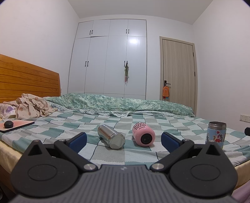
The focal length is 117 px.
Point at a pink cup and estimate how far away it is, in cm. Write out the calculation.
Location: (143, 136)
Opposite edges: (134, 139), (152, 130)
Size in pixels = sqrt((152 - 134)^2 + (139 - 130)^2) = 20 px
Real size: about 7.9 cm
Distance = focal length * real size / size in pixels = 117 * 7.9 / 20 = 46.2 cm
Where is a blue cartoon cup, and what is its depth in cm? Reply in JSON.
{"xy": [216, 134], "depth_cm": 31.0}
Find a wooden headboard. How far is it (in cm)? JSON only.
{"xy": [28, 82], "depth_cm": 116.1}
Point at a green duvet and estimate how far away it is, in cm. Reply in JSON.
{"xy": [121, 103], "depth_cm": 130.0}
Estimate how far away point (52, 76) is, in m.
1.810
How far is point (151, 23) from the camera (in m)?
2.338
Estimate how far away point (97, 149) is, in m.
0.379
